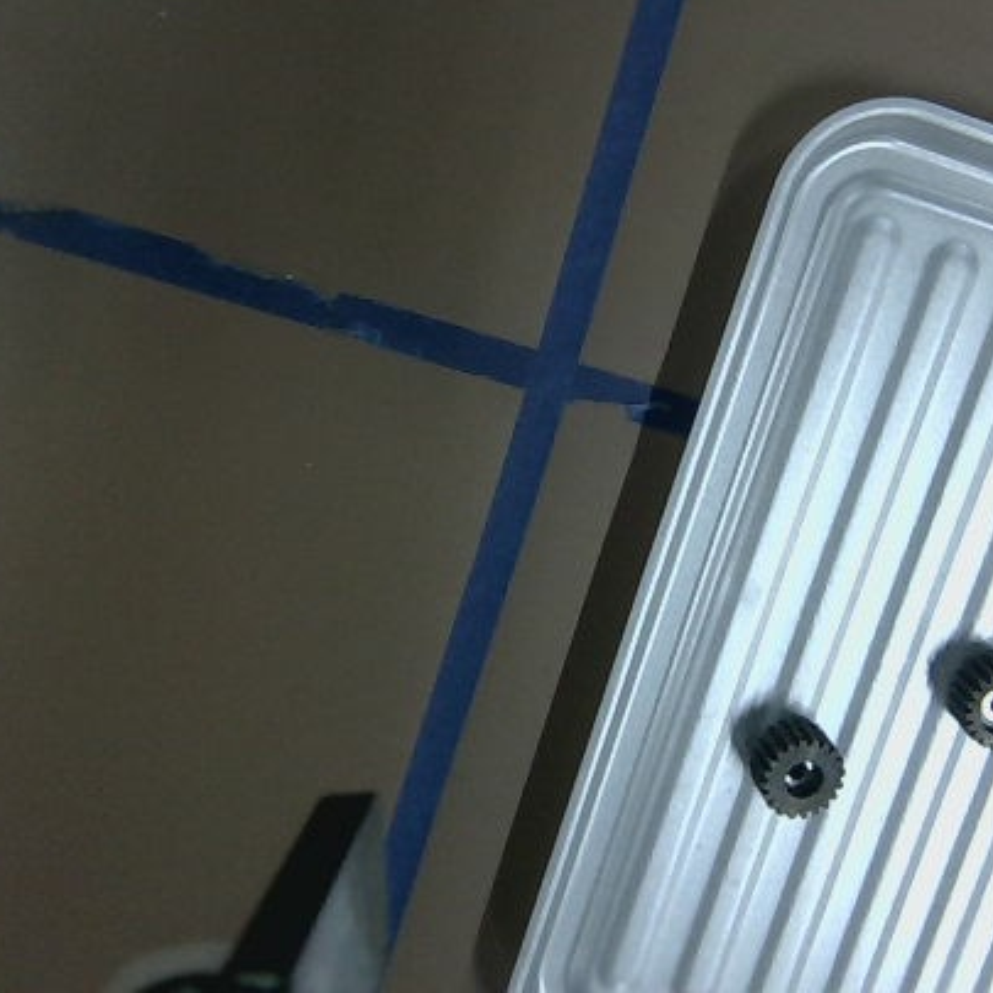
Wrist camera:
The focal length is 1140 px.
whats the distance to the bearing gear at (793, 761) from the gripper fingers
4.7 in
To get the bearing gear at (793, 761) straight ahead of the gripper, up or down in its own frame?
down
